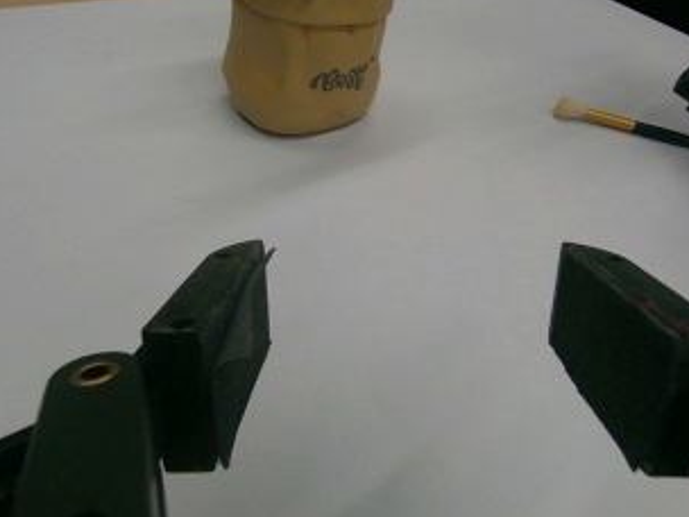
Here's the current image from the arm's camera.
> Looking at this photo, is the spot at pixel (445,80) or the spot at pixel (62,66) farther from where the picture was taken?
spot at pixel (445,80)
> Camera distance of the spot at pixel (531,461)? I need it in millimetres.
158
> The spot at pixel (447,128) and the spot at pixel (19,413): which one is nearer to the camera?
spot at pixel (19,413)
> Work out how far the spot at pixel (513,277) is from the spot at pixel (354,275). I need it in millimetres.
72
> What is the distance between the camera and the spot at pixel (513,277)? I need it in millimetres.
216
